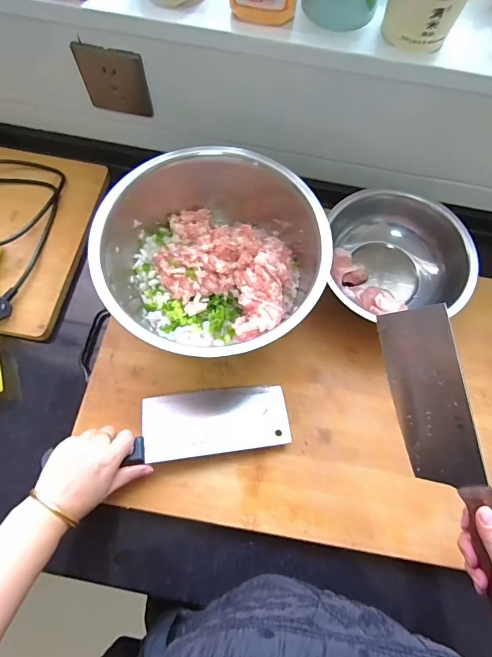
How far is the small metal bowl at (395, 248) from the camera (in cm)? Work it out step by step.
Edges: (328, 282), (477, 282)
True size ≈ 20.4 cm
Size in pixels = 477 - 328 = 149 px
Focal length ≈ 390 px
Distance from the camera = focal length × true size / size in pixels = 390 × 20.4 / 149 = 53.4 cm
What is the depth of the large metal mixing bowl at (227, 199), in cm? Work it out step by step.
Edges: (87, 251), (331, 251)
True size ≈ 31.0 cm
Size in pixels = 331 - 87 = 244 px
Distance from the camera = focal length × true size / size in pixels = 390 × 31.0 / 244 = 49.5 cm
